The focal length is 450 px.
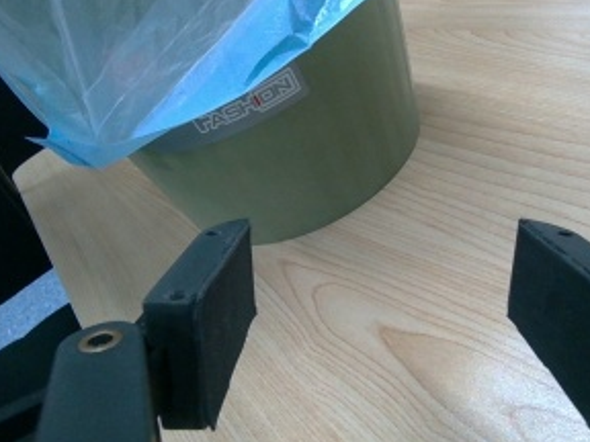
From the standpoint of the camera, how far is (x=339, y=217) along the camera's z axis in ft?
0.775

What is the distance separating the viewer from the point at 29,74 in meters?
0.204

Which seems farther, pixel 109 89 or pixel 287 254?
pixel 287 254

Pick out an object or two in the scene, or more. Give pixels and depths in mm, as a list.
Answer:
- round olive-green bin (318,144): 209 mm

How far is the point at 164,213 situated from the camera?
1.054 feet

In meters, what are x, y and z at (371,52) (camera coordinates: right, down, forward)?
(0.035, -0.077, 0.201)

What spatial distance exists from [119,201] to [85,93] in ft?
0.568

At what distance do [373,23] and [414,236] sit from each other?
0.322 feet

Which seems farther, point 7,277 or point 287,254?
point 7,277

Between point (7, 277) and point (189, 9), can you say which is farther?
point (7, 277)

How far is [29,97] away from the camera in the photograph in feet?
0.687

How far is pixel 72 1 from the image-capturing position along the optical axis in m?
0.189

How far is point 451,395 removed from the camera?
147mm

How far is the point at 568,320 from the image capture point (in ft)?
0.248

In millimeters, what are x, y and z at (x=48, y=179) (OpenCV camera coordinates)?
(-249, -43, 481)

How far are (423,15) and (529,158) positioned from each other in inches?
9.11

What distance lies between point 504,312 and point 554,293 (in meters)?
0.086

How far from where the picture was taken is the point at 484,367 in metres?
0.148
